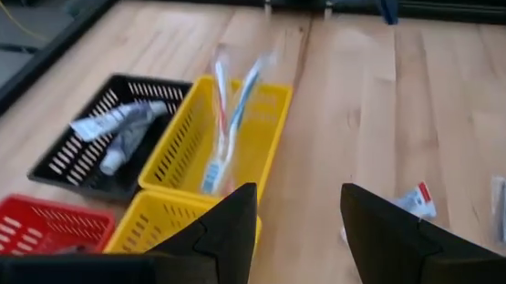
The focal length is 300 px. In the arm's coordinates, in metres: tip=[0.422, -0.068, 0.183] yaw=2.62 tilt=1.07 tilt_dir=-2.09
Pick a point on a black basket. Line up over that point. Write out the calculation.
Black basket: pixel (80, 154)
Spot straight below the gripper: below the picture
Offset right in the picture: about -0.225 m
Offset up in the picture: about 0.150 m
Picture right, in the arm's axes = (cos(yaw), sin(yaw)) = (cos(2.62), sin(2.62)) = (-0.867, 0.498)
Picture up, in the arm's axes = (-sin(yaw), cos(yaw)) = (-0.498, -0.867)
Move = offset right * picture right + offset up * picture up = -0.225 * (-0.867, 0.498) + 0.150 * (-0.498, -0.867) = (0.120, -0.242) m
New position = tip + move = (0.422, -0.068) + (0.120, -0.242) = (0.542, -0.310) m
Length of the move = sqrt(0.120^2 + (-0.242)^2) = 0.270 m
Lined up before moving (within 0.02 m)? 0.270 >= 0.02, so no
